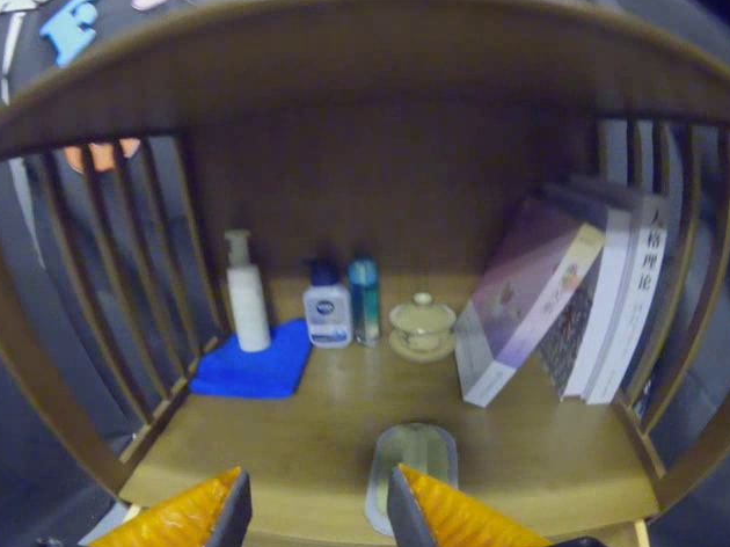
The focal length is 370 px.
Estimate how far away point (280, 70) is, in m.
0.201
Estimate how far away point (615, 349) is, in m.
0.304
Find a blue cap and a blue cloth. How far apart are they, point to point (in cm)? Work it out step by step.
Blue cap: pixel (360, 270), depth ≈ 45.4 cm
Blue cloth: pixel (242, 374), depth ≈ 44.6 cm
Gap in the image plane ≈ 20.6 cm
Depth gap = 45.4 − 44.6 = 0.8 cm
Straight-line distance = √(gap in the image plane² + depth gap²) = √(20.6² + 0.8²) = 20.6 cm
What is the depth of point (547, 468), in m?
0.289
